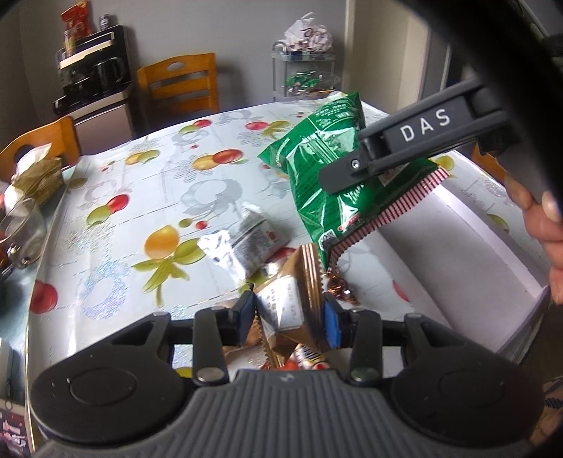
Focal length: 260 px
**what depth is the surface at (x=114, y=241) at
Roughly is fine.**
33 cm.

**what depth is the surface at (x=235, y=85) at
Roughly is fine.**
137 cm.

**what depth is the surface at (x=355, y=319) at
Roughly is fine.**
10 cm.

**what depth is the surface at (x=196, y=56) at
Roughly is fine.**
109 cm.

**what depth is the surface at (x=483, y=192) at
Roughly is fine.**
39 cm.

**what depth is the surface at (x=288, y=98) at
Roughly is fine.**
142 cm.

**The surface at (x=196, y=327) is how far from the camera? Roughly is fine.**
8 cm.

